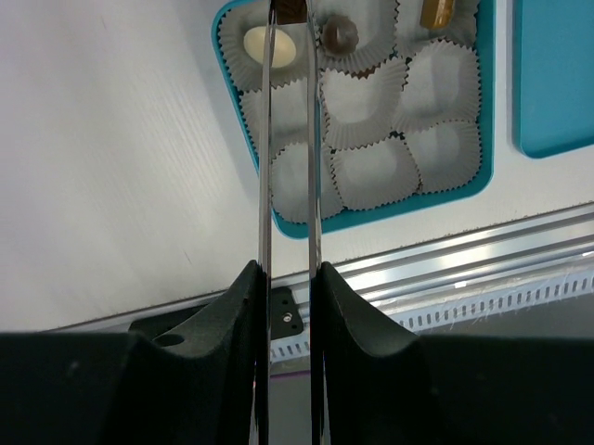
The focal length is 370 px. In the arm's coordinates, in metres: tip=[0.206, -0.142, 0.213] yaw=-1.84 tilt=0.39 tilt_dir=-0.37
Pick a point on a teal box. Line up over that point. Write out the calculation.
Teal box: pixel (349, 218)
Where the gripper would land: (282, 147)
Offset right in the image ≈ 0.059 m
Offset up in the image ≈ -0.064 m
Image right, in the arm's axes = (cos(yaw), sin(yaw)) = (cos(-1.84), sin(-1.84)) = (-0.266, -0.964)
Image up, in the arm's axes = (-sin(yaw), cos(yaw)) = (0.964, -0.266)
Move = offset right · image right + offset up · image up = 0.059 · (-0.266, -0.964) + (-0.064) · (0.964, -0.266) = (-0.077, -0.040) m
Target = tip + move = (0.206, -0.142) + (-0.077, -0.040) = (0.129, -0.182) m
Length of the move = √((-0.077)² + (-0.040)²) = 0.087 m
Already lined up (within 0.02 m)? 0.087 ≥ 0.02, so no
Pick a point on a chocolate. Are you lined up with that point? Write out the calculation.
Chocolate: pixel (339, 32)
Where the gripper would land: (282, 147)
Offset right in the image ≈ 0.043 m
Offset up in the image ≈ 0.085 m
Image right, in the arm's axes = (cos(yaw), sin(yaw)) = (cos(-1.84), sin(-1.84)) = (-0.266, -0.964)
Image up, in the arm's axes = (-sin(yaw), cos(yaw)) = (0.964, -0.266)
Move = offset right · image right + offset up · image up = 0.043 · (-0.266, -0.964) + 0.085 · (0.964, -0.266) = (0.071, -0.064) m
Target = tip + move = (0.206, -0.142) + (0.071, -0.064) = (0.277, -0.206) m
Length of the move = √(0.071² + (-0.064)²) = 0.096 m
Lined up (within 0.02 m)? 0.096 ≥ 0.02, so no
